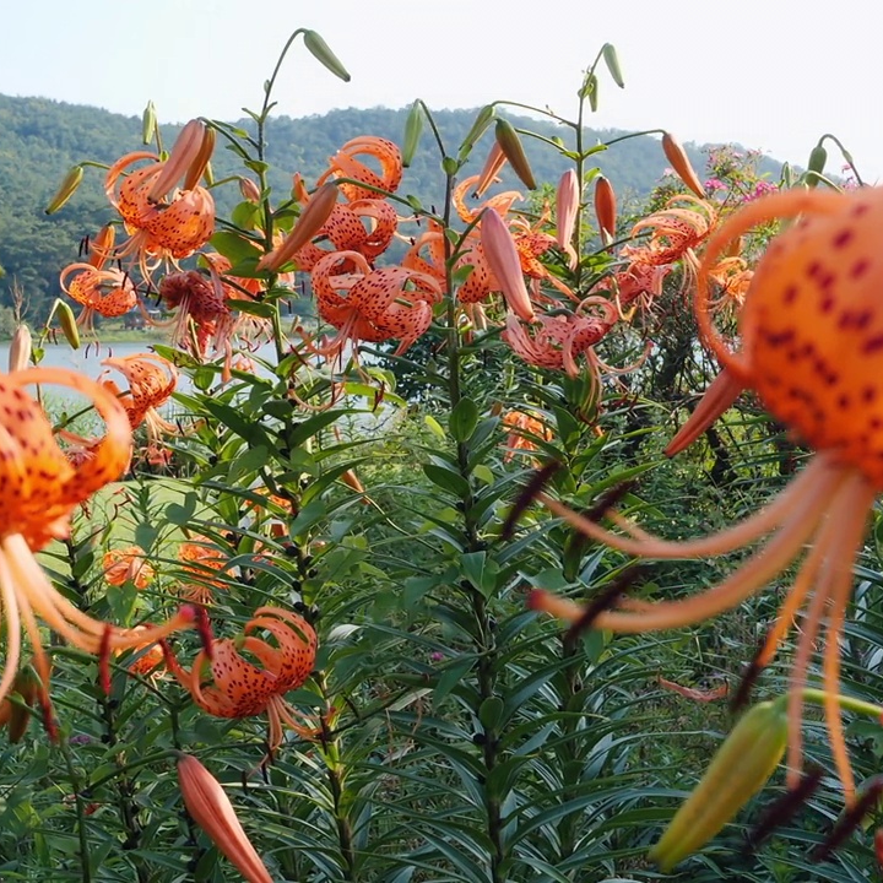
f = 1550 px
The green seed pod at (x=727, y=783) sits 16.0in from the camera.
